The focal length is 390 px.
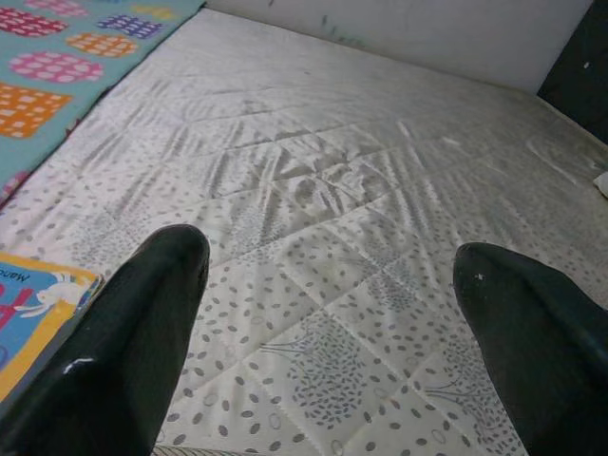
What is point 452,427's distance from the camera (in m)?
0.298

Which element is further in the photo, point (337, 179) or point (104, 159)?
point (337, 179)

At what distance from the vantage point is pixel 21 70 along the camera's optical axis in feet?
1.866

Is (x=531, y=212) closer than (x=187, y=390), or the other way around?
(x=187, y=390)

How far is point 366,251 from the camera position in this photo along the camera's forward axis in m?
0.442

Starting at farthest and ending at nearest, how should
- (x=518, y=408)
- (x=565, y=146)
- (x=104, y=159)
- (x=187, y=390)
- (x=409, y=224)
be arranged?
(x=565, y=146), (x=409, y=224), (x=104, y=159), (x=187, y=390), (x=518, y=408)

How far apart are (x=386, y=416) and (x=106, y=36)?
83.7cm

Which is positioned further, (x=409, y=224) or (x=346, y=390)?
(x=409, y=224)

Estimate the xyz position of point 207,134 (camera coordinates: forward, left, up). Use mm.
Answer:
(568, 147, 137)

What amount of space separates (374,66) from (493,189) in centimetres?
62.8

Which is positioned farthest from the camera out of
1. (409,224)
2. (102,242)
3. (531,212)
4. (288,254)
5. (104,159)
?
(531,212)

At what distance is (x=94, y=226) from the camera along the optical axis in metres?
0.372

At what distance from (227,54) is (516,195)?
0.670 m

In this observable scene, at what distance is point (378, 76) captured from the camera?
1057mm

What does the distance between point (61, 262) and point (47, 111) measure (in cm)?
27.9

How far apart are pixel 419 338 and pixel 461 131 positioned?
0.648 metres

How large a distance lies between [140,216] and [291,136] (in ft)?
1.004

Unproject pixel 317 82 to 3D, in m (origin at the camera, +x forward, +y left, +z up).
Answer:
(0.883, -0.023, 0.333)

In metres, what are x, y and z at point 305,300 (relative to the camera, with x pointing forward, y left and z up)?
(0.362, 0.002, -0.067)

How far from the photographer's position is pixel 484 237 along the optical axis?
1.750ft

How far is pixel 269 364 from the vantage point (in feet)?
0.992

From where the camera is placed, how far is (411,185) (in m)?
0.599

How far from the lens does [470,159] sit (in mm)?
751
